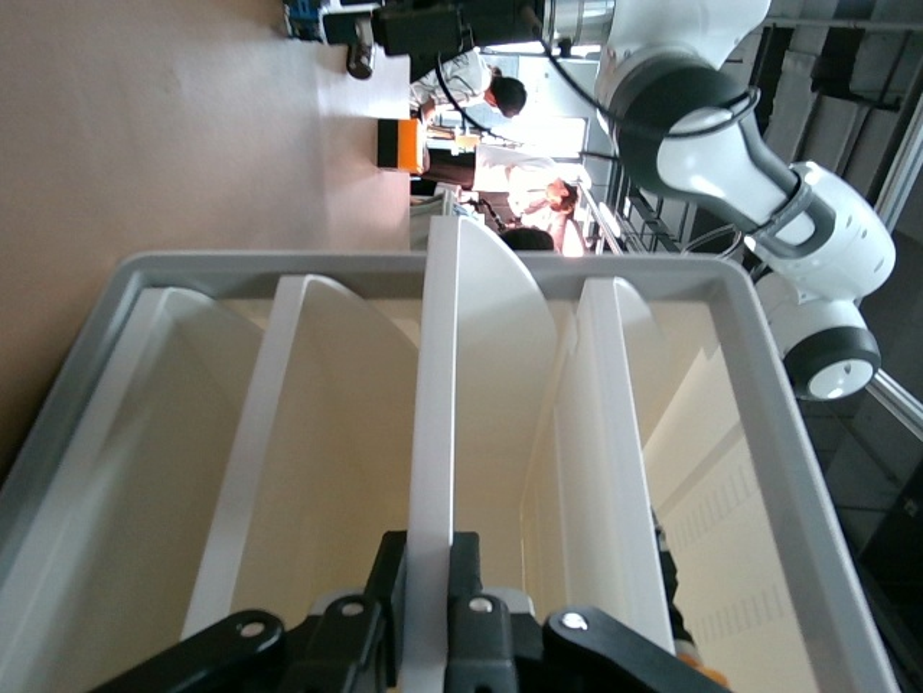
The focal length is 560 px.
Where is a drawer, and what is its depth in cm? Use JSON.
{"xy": [434, 432], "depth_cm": 16.8}
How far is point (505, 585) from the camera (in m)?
0.40
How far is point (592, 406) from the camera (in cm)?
21.6
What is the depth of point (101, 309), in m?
0.24
